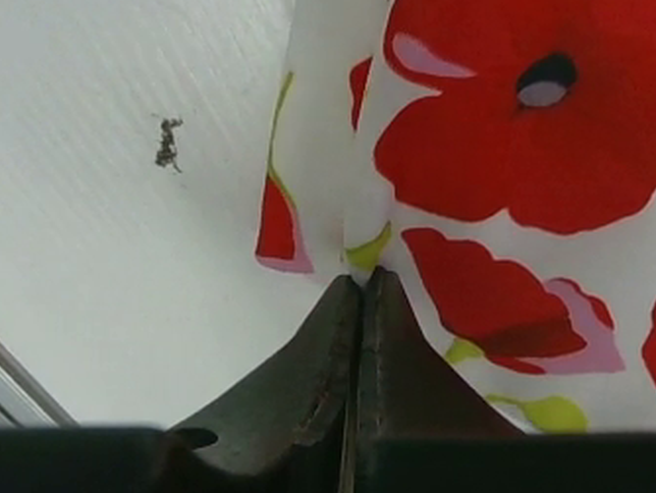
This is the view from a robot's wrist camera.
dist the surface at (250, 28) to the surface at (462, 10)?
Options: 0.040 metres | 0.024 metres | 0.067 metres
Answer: 0.040 metres
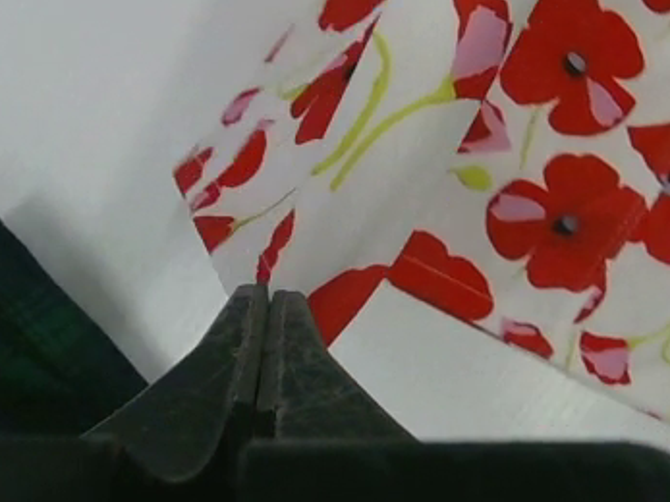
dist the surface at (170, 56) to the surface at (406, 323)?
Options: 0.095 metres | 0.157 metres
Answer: 0.157 metres
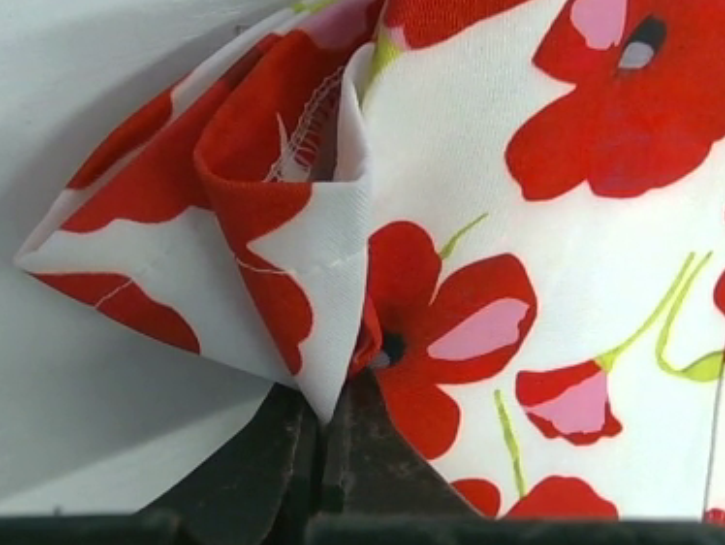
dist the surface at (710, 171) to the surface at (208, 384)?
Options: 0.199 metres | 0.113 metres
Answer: 0.113 metres
